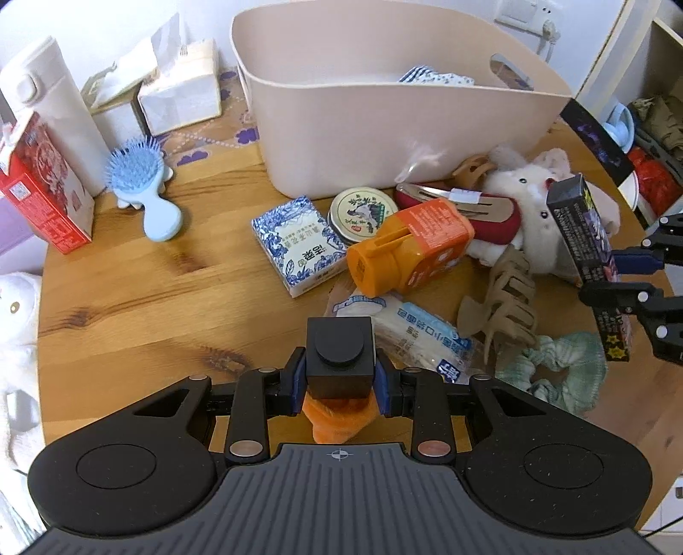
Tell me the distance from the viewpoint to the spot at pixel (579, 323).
approx. 24 cm
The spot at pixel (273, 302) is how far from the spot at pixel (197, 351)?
approx. 7 cm
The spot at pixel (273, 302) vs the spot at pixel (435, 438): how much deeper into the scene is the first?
approx. 17 cm
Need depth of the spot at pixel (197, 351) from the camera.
approx. 20 cm
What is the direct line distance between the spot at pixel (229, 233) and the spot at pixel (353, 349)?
approx. 17 cm
